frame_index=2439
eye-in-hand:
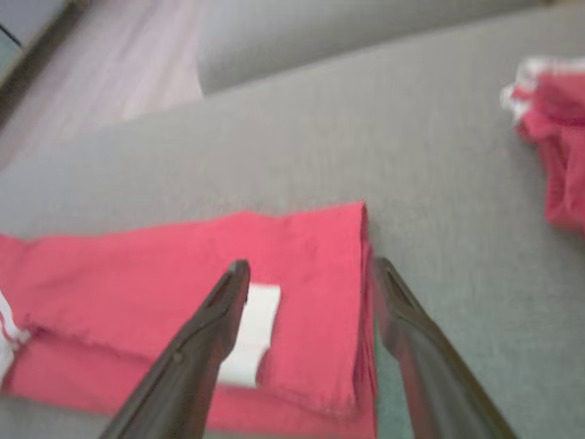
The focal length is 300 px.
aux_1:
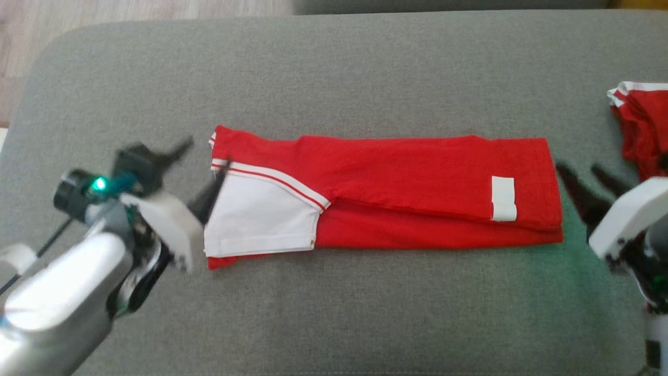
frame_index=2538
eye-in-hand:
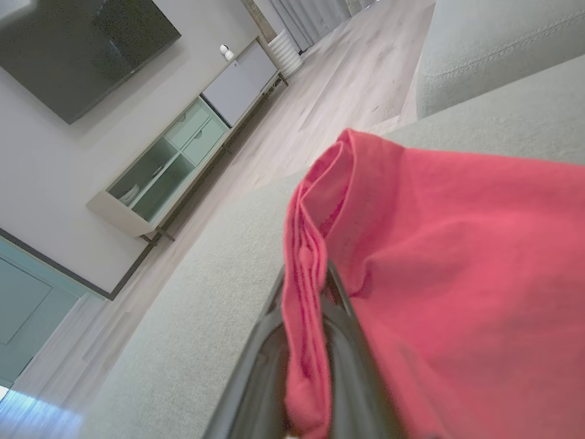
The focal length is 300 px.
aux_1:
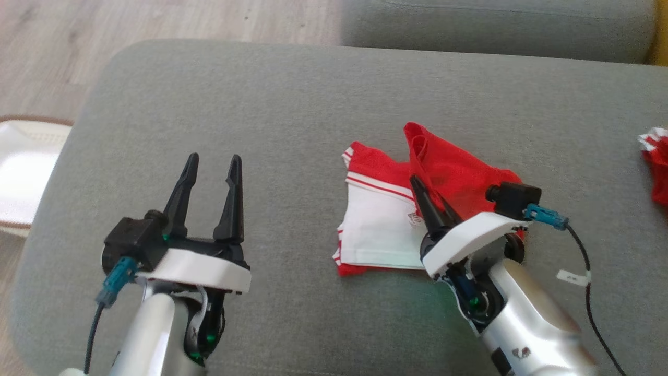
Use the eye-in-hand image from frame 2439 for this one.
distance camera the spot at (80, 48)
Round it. 195 cm.
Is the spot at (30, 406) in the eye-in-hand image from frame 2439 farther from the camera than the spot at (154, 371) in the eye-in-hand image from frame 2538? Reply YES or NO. NO.
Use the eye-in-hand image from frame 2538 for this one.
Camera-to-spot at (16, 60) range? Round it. 176 cm.
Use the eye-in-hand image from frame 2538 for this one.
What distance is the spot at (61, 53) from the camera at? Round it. 193 cm.
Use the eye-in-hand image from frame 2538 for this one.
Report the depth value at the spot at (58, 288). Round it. 244 cm.
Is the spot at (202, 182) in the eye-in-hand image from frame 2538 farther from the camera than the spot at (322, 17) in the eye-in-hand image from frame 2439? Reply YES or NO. YES.
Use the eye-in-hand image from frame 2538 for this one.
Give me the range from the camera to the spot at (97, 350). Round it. 155 cm.
